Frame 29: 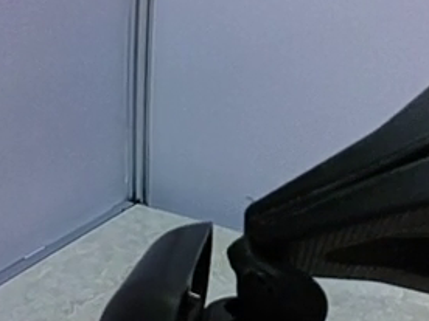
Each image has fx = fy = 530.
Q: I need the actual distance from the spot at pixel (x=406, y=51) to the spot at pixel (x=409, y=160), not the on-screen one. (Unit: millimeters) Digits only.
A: 704
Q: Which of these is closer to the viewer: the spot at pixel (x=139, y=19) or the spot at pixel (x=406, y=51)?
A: spot at pixel (x=406, y=51)
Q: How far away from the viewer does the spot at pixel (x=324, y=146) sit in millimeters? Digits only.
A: 838
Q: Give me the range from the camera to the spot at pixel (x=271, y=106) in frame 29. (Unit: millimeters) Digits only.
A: 861
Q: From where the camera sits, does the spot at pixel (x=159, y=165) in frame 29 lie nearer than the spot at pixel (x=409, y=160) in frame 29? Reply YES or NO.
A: NO
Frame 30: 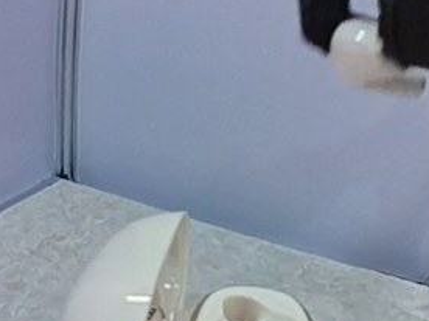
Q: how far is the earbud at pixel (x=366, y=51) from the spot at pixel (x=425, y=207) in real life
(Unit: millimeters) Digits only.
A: 759
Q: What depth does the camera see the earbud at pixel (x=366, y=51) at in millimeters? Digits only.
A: 105
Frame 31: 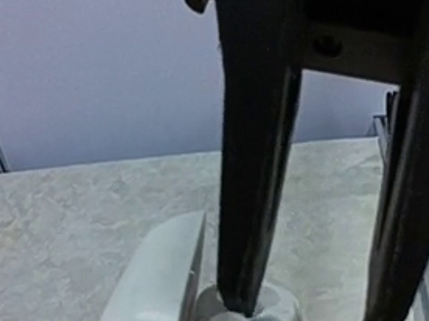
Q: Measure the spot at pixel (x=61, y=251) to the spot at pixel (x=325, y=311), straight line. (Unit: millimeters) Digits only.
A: 362
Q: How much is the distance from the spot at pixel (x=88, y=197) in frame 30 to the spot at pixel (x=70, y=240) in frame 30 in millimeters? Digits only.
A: 154
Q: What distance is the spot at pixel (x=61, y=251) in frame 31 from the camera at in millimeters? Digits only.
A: 675
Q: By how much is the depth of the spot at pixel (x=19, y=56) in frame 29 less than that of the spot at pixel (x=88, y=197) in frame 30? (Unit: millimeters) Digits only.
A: 238
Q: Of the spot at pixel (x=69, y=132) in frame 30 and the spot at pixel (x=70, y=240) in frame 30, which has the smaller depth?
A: spot at pixel (x=70, y=240) in frame 30
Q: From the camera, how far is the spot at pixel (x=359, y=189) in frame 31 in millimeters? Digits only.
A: 670
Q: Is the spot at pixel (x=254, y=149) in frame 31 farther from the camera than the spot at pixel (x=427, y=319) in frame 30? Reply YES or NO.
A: NO
